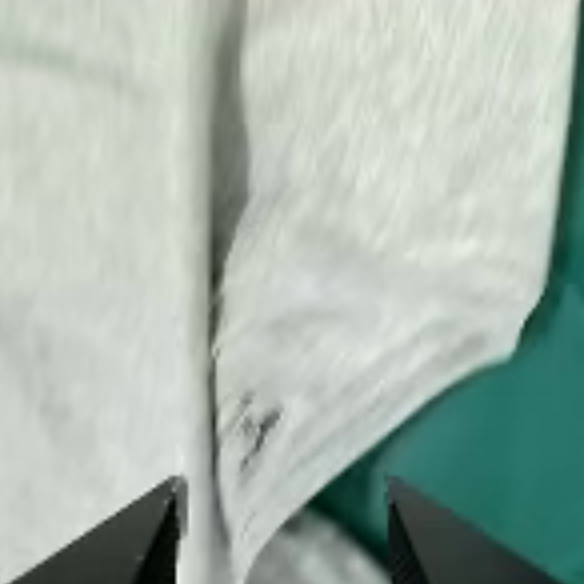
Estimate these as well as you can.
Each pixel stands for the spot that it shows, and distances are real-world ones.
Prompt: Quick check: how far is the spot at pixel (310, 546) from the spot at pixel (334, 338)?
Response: Approximately 8 centimeters

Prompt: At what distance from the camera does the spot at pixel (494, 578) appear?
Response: Approximately 13 centimeters

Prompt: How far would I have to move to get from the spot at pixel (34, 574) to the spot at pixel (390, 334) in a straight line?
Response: Approximately 21 centimeters

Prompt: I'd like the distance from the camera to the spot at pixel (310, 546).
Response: Approximately 34 centimeters

